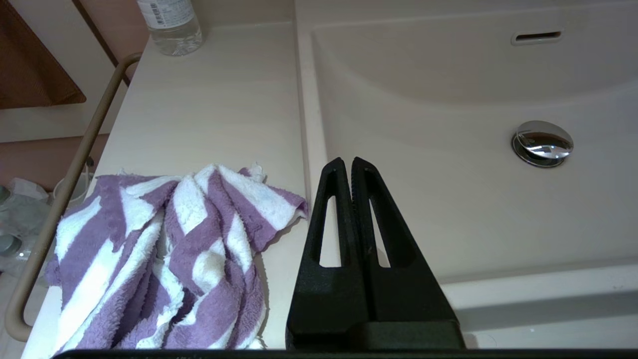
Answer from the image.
1. Has the tabletop located at (215, 114) got more than 0.19 metres of space between it and the camera? Answer yes or no.
Yes
2. Find the real distance, not the image one, between the tabletop located at (215, 114) and the spot at (529, 99). Roughly is fine.
My estimate is 0.42 metres.
3. The spot at (539, 21) — depth? Roughly is fine.
Around 0.40 metres.
4. Give the depth of the spot at (619, 103) relative to the camera. Roughly is fine.
Looks like 0.43 metres.
5. What's the range from the camera to the spot at (501, 93)? Roughly is fine.
Approximately 0.45 metres.
6. Distance of the spot at (619, 103) relative to the spot at (501, 93)? Roughly is fine.
Just about 0.15 metres.
